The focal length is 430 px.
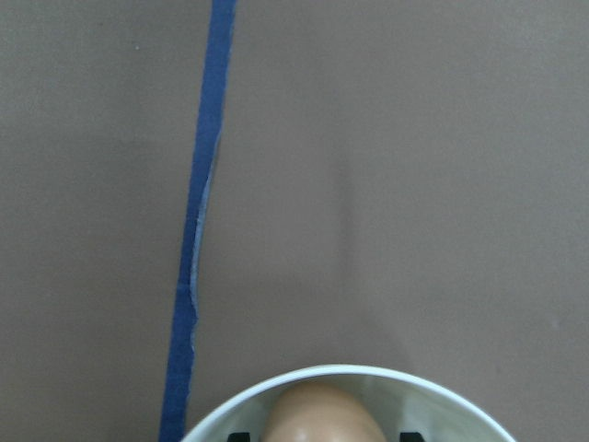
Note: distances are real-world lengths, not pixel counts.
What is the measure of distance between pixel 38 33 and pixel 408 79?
0.491ft

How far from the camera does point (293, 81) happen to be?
0.558ft

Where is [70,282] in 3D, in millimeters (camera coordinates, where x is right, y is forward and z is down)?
(-87, 165, 23)

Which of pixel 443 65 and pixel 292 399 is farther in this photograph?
pixel 443 65

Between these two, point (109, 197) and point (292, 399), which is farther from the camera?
point (109, 197)

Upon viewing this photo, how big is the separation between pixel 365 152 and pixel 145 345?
0.371 feet

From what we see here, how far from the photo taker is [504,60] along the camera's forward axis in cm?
17.0

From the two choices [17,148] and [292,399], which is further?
[17,148]

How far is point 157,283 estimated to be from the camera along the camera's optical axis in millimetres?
165

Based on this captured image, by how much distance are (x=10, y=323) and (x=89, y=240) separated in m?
0.044

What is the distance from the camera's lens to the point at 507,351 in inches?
6.40

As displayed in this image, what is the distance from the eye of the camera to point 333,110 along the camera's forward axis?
16.9cm

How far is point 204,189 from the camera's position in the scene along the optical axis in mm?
167

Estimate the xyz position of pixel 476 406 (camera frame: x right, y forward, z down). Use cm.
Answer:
(6.8, 16.1, 6.9)

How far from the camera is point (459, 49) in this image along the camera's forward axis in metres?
0.171

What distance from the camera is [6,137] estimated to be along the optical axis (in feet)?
0.555

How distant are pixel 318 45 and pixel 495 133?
7.8cm

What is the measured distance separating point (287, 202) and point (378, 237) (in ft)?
0.124

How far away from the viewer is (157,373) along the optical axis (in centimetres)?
16.3

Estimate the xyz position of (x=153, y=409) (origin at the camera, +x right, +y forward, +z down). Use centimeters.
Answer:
(-5.4, 16.2, 7.0)
